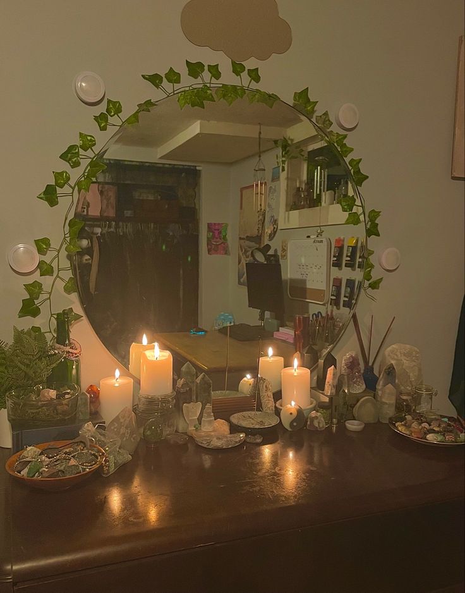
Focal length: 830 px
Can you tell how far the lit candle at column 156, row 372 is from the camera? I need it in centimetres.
It's 196.2 centimetres away.

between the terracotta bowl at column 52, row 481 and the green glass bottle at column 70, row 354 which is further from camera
The green glass bottle.

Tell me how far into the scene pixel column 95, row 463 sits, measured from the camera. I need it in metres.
I'd estimate 1.741 metres.

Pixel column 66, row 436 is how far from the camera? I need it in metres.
About 1.837 metres from the camera.

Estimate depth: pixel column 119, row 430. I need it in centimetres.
I'd estimate 184.3 centimetres.

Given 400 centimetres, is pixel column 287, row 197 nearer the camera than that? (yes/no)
Yes.

